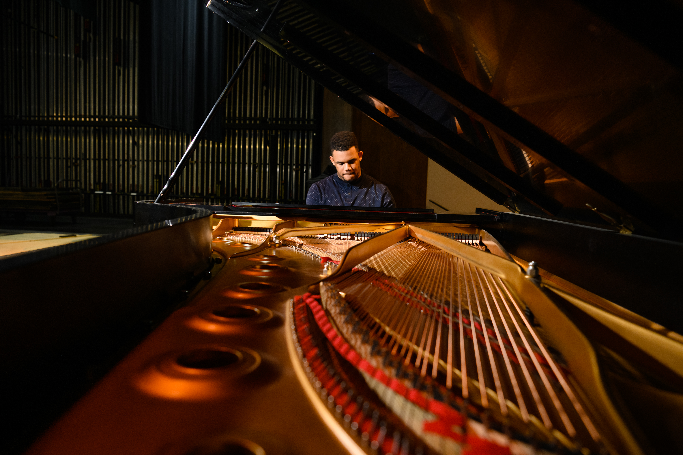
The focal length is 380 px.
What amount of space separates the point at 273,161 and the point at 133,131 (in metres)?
2.99

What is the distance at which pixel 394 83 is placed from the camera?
70.2 inches

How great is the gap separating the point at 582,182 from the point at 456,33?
1.94 feet

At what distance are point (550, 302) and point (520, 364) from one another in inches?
4.9

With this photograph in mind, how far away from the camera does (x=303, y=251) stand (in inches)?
70.4

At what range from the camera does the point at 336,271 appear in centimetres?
105

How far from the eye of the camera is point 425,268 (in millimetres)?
1438

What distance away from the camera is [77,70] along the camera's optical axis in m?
7.62

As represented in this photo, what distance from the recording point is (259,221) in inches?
90.4

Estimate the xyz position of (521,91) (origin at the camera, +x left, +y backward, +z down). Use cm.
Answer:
(-56, -117, -42)

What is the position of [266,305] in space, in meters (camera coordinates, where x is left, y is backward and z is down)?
(0.19, -0.96, 0.20)

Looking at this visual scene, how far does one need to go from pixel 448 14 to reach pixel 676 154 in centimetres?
69

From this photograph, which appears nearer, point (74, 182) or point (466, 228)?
point (466, 228)

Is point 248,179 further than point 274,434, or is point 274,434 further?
point 248,179

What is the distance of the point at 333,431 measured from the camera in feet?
1.53

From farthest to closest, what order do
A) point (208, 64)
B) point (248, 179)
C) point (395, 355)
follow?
point (248, 179) > point (208, 64) > point (395, 355)

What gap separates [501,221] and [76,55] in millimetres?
8988

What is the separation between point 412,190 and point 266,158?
277 cm

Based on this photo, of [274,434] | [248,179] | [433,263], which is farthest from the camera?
[248,179]

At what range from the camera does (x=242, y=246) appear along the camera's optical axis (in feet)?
6.15

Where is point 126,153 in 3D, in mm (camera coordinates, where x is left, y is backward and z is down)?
(4270, -7489, -1468)

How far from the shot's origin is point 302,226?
224cm

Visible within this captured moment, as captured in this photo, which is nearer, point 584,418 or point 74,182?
point 584,418
